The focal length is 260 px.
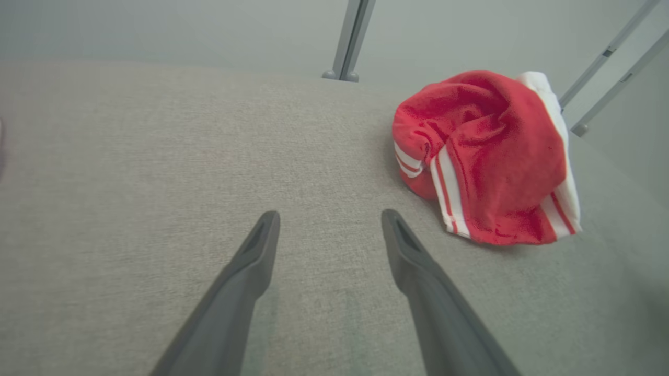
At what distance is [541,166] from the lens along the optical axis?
17.4 centimetres

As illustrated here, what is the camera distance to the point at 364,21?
0.635 meters

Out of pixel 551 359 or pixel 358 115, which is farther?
pixel 358 115

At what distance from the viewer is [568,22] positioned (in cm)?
75.8

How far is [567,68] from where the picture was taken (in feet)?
2.967

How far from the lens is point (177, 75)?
0.943 ft

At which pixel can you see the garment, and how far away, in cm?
(491, 157), 18.6 cm

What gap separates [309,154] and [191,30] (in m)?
0.539

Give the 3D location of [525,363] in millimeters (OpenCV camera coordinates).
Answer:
(124, 106, 158)

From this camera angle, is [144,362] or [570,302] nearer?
[144,362]

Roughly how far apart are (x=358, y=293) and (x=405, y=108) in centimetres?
17.0

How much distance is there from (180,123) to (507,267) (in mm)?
301

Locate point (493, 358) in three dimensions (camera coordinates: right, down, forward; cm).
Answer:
(3.4, 3.4, 5.2)

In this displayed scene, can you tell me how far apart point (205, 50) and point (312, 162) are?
55.1 cm

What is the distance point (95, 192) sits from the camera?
15.8 centimetres

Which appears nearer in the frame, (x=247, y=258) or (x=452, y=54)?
(x=247, y=258)

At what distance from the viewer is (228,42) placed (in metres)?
0.580

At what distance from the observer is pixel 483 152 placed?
18.9 cm
